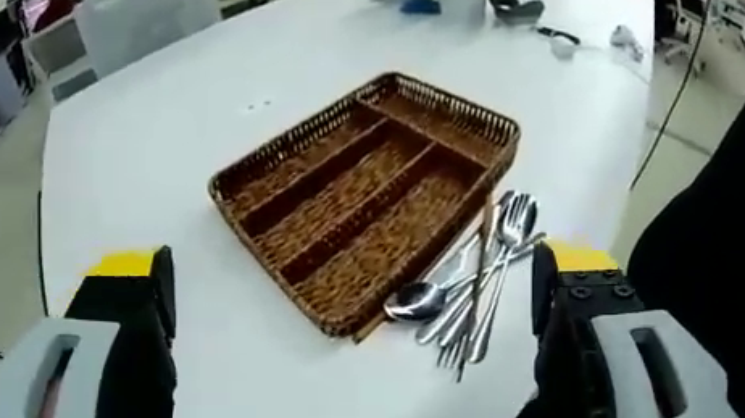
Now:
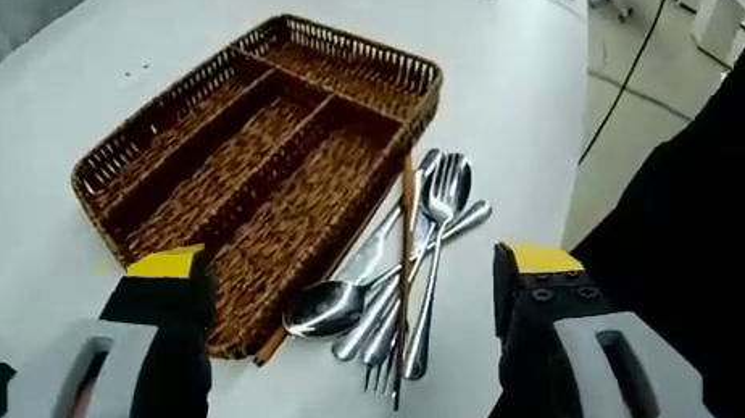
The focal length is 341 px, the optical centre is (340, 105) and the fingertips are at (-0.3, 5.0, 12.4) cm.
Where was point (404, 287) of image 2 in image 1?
[477, 291]
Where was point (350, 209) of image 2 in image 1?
[442, 230]
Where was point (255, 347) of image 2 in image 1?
[356, 328]
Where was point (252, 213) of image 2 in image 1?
[364, 229]
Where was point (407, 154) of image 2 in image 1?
[489, 192]
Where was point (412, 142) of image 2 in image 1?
[493, 183]
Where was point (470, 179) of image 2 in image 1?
[535, 215]
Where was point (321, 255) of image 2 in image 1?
[416, 263]
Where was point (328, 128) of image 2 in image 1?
[428, 168]
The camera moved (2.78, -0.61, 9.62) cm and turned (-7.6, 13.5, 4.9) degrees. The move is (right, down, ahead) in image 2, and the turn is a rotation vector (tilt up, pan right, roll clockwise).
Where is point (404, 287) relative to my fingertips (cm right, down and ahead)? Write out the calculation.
Same point in image 1: (477, 291)
Lens distortion: too large to triangulate
Depth by eye ≈ 23.5 cm
Right of the camera ≈ 5.0 cm
Down from the camera ≈ 14.2 cm
Offset = (right, down, depth) − fingertips = (5.0, 14.2, 23.5) − (-0.3, 5.0, 12.4) = (5.3, 9.2, 11.1) cm
Is that point where the fingertips would close? no
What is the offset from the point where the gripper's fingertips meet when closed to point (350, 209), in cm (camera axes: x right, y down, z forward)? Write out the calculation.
Same point in image 1: (442, 230)
Lens distortion: too large to triangulate
Depth by eye ≈ 25.4 cm
Right of the camera ≈ 0.8 cm
Down from the camera ≈ 8.0 cm
Offset = (right, down, depth) − fingertips = (0.8, 8.0, 25.4) − (-0.3, 5.0, 12.4) = (1.1, 3.0, 13.0) cm
Is that point where the fingertips would close? no
